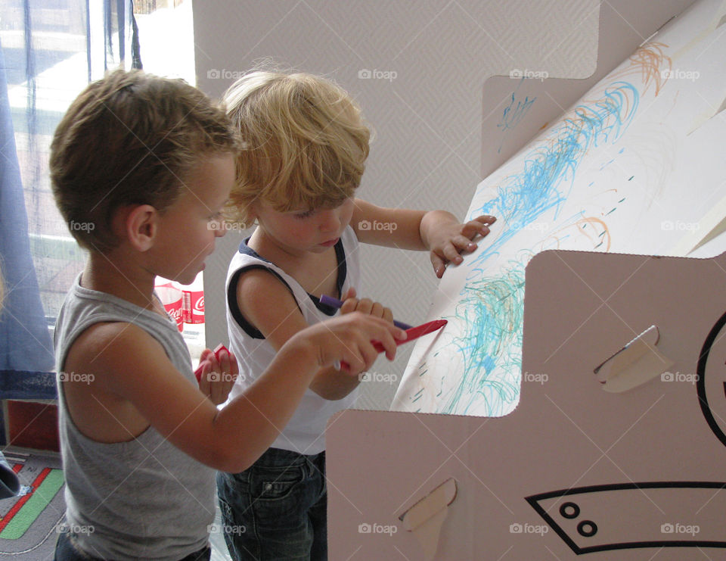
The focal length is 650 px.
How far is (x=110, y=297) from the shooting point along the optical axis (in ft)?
2.11

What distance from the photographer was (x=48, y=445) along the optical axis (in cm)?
183

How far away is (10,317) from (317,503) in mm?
1243

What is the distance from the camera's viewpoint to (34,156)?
166 cm

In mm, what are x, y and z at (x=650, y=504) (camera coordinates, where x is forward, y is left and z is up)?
(464, -205, -159)

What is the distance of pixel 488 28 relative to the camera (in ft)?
4.41

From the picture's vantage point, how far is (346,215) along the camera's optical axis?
0.83m

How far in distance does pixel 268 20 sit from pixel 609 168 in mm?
924

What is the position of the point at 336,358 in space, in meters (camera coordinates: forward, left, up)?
(0.57, 0.02, -0.07)

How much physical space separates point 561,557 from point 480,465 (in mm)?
95

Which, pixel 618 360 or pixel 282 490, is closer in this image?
pixel 618 360

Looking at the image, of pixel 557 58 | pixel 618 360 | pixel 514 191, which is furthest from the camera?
pixel 557 58

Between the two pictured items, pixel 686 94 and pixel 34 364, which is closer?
pixel 686 94

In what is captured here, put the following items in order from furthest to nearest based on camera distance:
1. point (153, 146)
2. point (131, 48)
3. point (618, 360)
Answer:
point (131, 48) → point (153, 146) → point (618, 360)

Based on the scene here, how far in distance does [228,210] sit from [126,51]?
3.39 ft

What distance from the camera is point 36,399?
1.82m

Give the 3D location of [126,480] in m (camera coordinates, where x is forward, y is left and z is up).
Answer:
(0.66, 0.24, -0.20)

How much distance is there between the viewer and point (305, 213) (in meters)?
0.78

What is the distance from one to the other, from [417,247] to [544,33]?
622mm

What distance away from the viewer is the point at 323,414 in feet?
2.79

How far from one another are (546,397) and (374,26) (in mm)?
1104

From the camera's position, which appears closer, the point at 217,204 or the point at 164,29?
the point at 217,204

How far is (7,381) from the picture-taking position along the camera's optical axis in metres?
1.78
